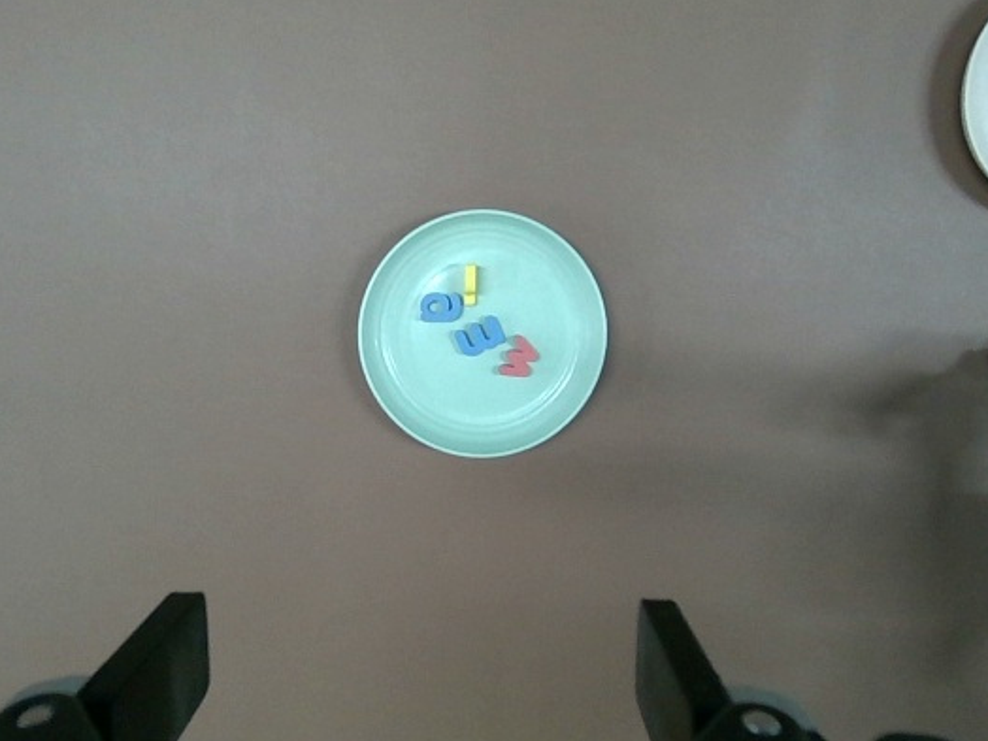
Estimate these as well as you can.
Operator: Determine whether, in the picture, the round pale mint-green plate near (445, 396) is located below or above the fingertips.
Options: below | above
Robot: above
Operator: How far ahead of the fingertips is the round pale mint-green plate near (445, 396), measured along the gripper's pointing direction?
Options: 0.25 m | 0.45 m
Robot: 0.45 m
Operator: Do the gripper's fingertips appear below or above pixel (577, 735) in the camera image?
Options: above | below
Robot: above
